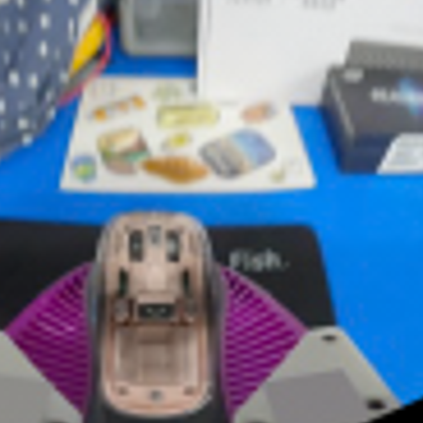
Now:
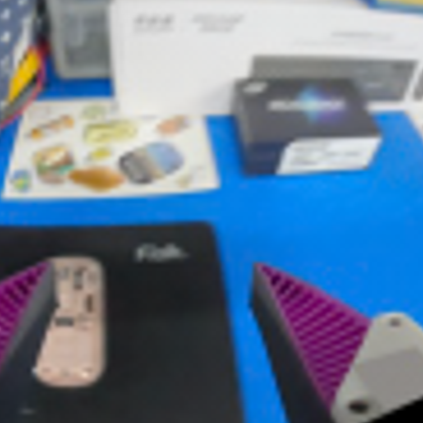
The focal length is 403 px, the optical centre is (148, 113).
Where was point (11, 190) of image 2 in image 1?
[71, 179]
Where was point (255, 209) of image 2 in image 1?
[355, 211]
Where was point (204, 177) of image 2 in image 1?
[299, 172]
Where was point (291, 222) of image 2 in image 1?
[393, 228]
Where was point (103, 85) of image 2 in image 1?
[176, 64]
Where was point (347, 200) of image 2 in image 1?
out of view
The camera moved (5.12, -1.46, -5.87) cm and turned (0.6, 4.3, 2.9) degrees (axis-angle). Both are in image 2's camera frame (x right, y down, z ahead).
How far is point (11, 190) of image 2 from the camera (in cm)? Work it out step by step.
In image 1: (71, 179)
Lens distortion: too large to triangulate
Depth by eye ≈ 38.6 cm
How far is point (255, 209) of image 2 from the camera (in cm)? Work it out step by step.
In image 1: (355, 211)
Lens distortion: too large to triangulate
Depth by eye ≈ 36.3 cm
